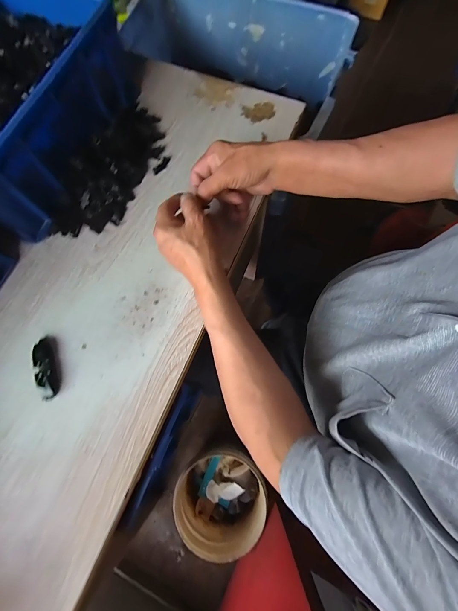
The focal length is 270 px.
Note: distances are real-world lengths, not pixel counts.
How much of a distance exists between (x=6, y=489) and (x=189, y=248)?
373 mm

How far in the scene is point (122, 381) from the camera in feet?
1.185

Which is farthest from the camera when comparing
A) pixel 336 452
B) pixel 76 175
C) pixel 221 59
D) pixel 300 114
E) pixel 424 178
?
pixel 221 59

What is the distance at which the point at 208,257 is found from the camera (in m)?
0.311

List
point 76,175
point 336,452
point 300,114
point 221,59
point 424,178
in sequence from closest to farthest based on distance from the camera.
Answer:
point 336,452 → point 424,178 → point 76,175 → point 300,114 → point 221,59

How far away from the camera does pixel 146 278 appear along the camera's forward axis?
0.397 metres

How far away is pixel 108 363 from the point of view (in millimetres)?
367

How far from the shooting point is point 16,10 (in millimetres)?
410

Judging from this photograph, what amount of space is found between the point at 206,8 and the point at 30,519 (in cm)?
106.1

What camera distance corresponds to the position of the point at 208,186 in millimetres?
352

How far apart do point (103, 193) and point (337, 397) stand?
43.8 centimetres

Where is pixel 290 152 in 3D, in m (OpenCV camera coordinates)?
(0.075, -0.187, 0.332)

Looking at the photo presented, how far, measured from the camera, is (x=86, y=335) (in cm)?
37.6

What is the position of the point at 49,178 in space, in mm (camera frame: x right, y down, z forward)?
(-251, -178, 380)

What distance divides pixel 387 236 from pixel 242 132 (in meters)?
0.463

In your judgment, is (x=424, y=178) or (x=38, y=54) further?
(x=38, y=54)

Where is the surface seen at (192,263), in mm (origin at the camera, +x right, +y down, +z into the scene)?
(-42, -48, 314)

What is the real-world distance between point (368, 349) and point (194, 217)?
0.245m

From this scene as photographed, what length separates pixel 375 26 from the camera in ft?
5.280

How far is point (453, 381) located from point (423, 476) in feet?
0.244

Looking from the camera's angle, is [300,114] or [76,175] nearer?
[76,175]

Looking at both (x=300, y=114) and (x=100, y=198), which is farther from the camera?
(x=300, y=114)

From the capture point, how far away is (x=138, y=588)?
33.53 inches
